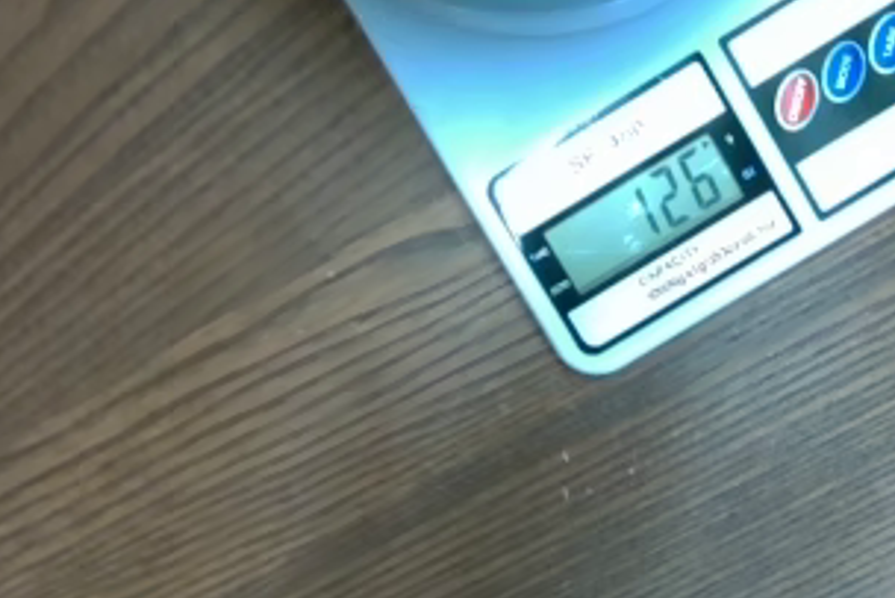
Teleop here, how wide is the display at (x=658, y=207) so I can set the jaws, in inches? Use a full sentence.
The width across the display at (x=658, y=207) works out to 0.8 in.

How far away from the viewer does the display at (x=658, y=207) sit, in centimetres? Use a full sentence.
The display at (x=658, y=207) lies at roughly 26.0 cm from the camera.

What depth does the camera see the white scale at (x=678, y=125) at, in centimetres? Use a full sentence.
From where the picture was taken, the white scale at (x=678, y=125) is about 25.6 cm away.

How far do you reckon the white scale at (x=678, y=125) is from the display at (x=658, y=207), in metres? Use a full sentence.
The vector from the white scale at (x=678, y=125) to the display at (x=658, y=207) has a length of 0.022 m.

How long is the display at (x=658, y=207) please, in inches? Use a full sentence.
In real life, the display at (x=658, y=207) is about 2.0 in long.

